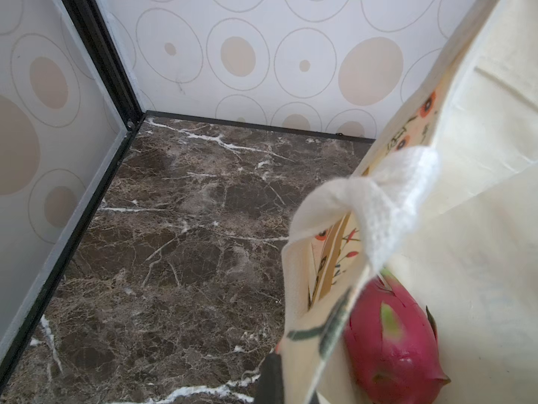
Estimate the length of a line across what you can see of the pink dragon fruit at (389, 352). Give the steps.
True span ≈ 8.5 cm
Edge pixels: (355, 379), (429, 322)
Apparent span = √((429 − 355)² + (379 − 322)²) = 93 px
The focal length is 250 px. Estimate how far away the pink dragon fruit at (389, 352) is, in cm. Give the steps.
Distance = focal length × true span / apparent span = 250 × 8.5 / 93 = 22.8 cm
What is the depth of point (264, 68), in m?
0.431
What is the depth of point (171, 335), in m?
0.293
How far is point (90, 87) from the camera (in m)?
0.413
